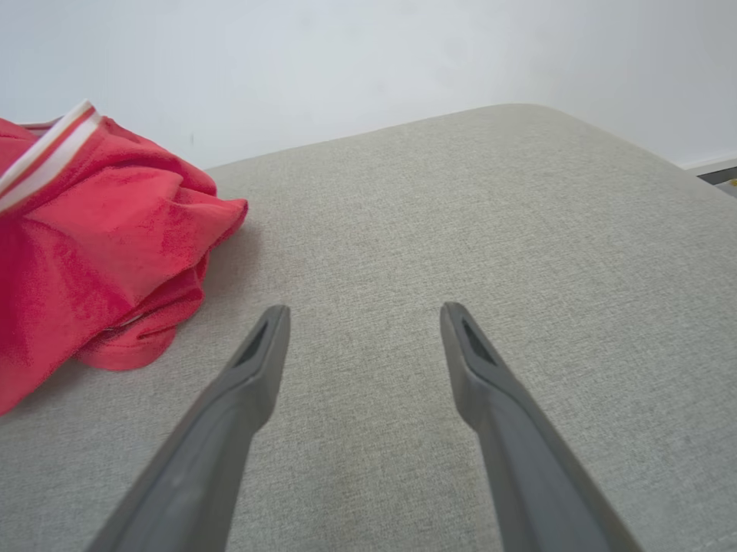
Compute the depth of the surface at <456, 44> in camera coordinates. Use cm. Estimated at 59.0 centimeters.
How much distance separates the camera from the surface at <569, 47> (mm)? 619 millimeters or so.
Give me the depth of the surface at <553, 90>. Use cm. About 65.3 centimeters.
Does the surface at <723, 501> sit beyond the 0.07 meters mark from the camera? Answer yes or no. Yes
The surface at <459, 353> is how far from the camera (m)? The camera is 0.090 meters from the surface at <459, 353>.
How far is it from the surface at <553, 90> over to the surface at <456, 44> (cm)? About 19.7 centimeters apart.
